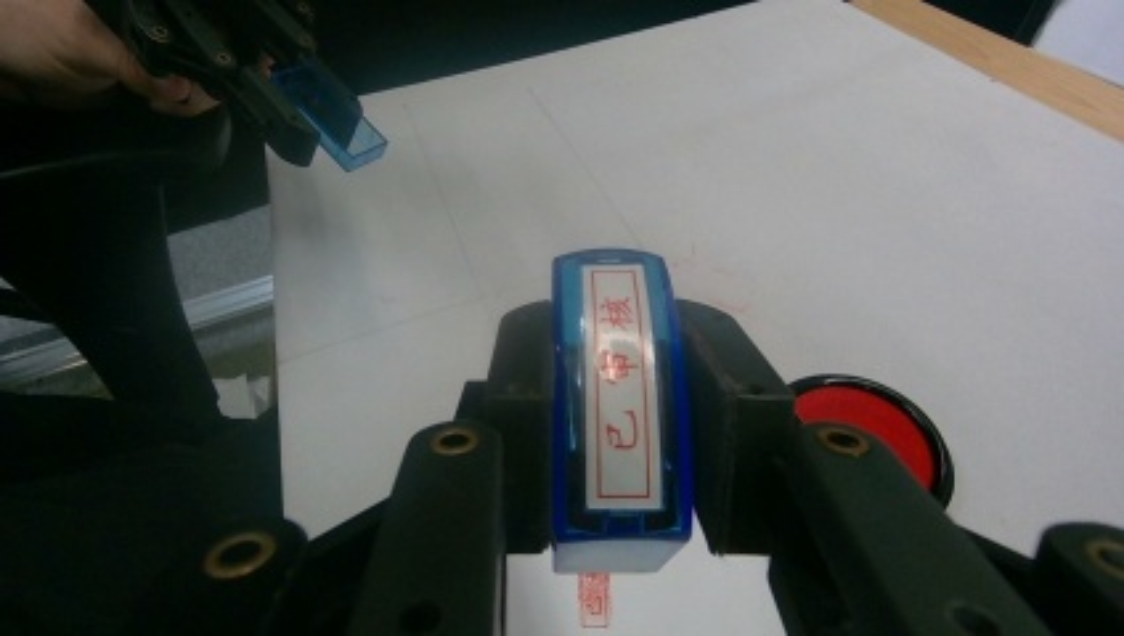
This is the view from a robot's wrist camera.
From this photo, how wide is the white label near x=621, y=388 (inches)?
0.4
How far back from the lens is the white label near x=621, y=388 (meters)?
0.086
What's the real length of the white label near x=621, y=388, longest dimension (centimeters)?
3.8
